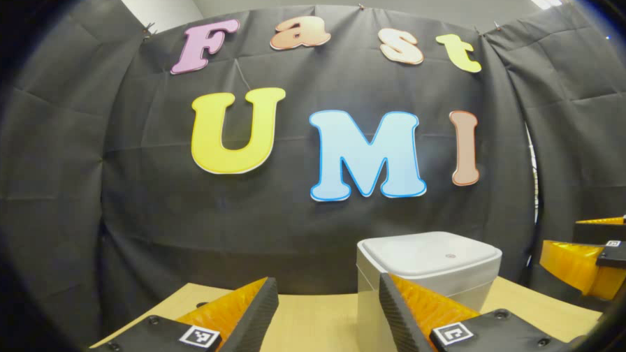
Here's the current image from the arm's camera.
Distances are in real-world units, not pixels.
> I'd like to know the distance between point (195, 242) and point (488, 129).
around 131.9 cm
> Depth to point (238, 68), please.
around 75.6 cm
> How far do you reckon point (434, 79) is from point (388, 138)?
around 41.0 cm
> How far into the scene is point (188, 56), counting from the camera?
around 76.1 cm
> what depth is point (358, 78) at
around 75.5 cm
> What's the depth to point (434, 79)?
around 76.2 cm
